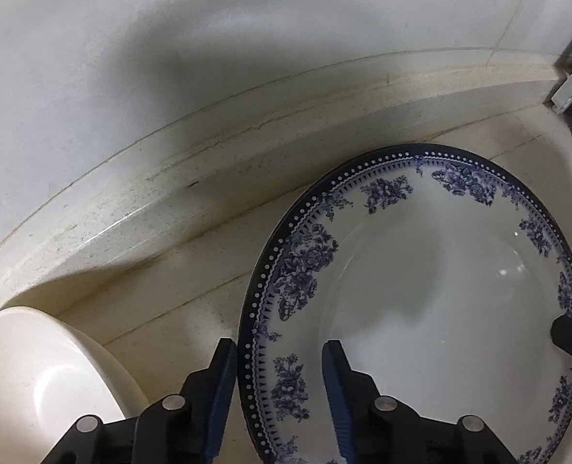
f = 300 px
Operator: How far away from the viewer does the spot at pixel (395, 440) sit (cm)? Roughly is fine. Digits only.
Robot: 6
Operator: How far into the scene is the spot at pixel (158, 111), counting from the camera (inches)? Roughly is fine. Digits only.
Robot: 4
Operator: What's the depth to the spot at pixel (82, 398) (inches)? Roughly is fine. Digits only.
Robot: 4
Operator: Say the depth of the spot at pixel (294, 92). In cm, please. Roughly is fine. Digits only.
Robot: 11
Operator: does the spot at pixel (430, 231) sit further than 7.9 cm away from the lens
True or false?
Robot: true
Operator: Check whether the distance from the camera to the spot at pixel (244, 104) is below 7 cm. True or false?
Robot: false
